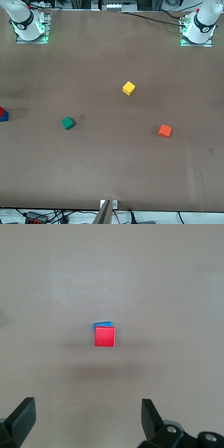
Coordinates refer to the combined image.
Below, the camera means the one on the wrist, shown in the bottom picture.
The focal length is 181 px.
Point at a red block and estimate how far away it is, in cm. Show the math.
Location: (104, 336)
Edges: (94, 336), (114, 337)
Size in the image = √((114 - 94)² + (337 - 336)²) = 20 px
Actual size ≈ 5.0 cm
Distance from the camera = focal length × actual size / size in the image = 181 × 5.0 / 20 = 45.2 cm
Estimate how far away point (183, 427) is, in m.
0.61
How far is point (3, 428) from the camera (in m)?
0.11
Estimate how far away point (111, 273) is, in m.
0.52
